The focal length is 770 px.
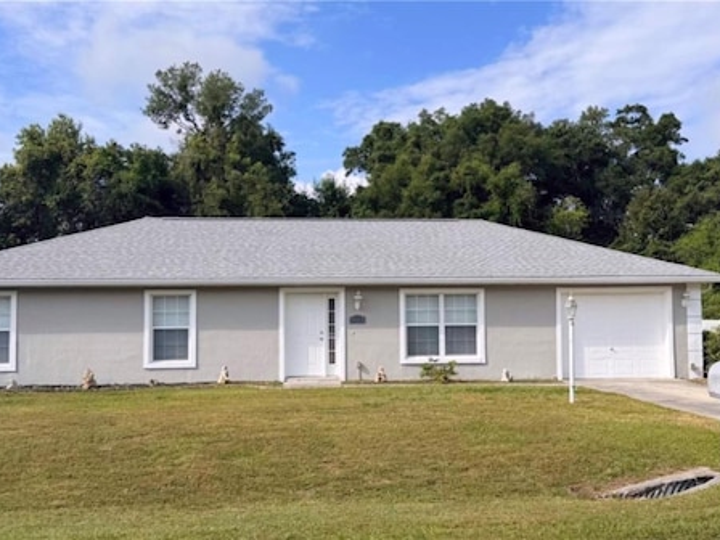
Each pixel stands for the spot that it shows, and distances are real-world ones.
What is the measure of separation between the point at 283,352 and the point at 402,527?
1085 cm

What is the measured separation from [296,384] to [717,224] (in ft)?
84.3

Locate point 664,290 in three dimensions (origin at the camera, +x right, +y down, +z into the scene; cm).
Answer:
(685, 45, 1743)

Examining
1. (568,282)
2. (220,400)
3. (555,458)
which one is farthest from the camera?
(568,282)

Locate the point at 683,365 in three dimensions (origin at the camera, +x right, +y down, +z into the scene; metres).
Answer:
(7.25, 2.14, 17.36)

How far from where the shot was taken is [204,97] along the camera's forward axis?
4138cm

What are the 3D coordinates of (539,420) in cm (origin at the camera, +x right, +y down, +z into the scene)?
(248, 208, 1070)

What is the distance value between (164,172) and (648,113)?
26.7 metres

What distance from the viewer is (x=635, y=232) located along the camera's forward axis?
121 feet

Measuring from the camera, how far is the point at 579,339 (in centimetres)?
1727

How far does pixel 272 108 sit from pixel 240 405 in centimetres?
3192

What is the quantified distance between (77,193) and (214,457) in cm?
2772

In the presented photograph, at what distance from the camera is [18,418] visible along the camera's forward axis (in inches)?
439

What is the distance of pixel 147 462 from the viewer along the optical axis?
28.7 feet

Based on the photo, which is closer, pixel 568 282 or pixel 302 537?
pixel 302 537

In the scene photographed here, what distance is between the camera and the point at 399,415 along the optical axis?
1112cm

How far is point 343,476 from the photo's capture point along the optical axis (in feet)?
27.3

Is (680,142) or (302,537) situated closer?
(302,537)

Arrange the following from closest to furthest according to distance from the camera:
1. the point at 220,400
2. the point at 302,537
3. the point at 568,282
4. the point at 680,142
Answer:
the point at 302,537 < the point at 220,400 < the point at 568,282 < the point at 680,142

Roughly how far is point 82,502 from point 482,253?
12.8 metres

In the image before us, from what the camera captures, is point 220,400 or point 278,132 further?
point 278,132

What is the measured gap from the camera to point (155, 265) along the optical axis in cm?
1709

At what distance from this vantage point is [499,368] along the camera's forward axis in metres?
17.0
